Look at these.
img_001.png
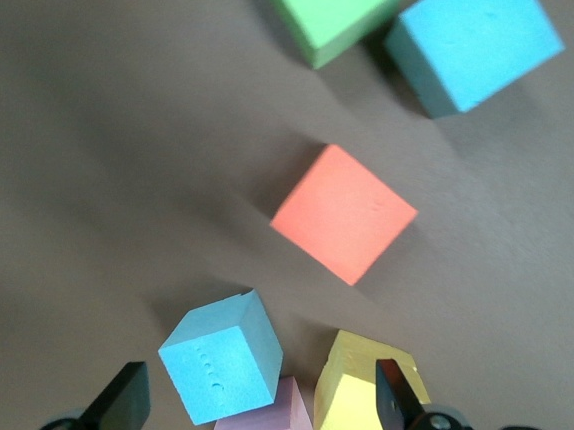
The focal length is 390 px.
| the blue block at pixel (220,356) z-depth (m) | 0.239 |
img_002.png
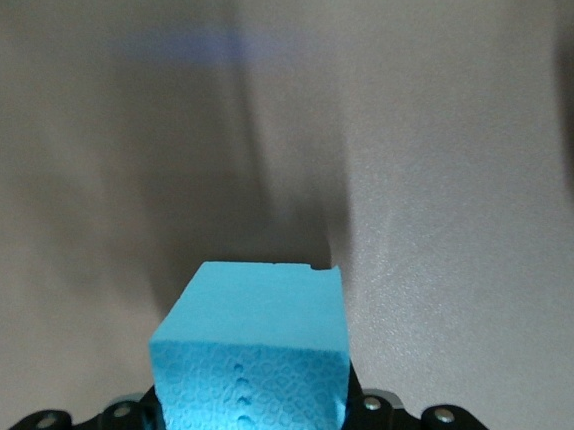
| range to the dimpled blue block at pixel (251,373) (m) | 0.108 |
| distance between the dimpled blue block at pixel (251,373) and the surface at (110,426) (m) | 0.040 |
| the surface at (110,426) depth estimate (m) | 0.103 |
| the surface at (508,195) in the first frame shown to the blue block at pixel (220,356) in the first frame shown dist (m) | 0.222 |
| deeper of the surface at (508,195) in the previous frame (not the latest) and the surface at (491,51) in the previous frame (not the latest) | surface at (508,195) in the previous frame (not the latest) |
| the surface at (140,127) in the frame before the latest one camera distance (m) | 0.280 |
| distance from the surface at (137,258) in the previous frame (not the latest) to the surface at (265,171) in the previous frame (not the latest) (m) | 0.121 |
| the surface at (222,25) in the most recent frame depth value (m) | 0.151 |
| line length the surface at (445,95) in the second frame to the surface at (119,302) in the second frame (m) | 0.167 |
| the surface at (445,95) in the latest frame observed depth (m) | 0.156 |
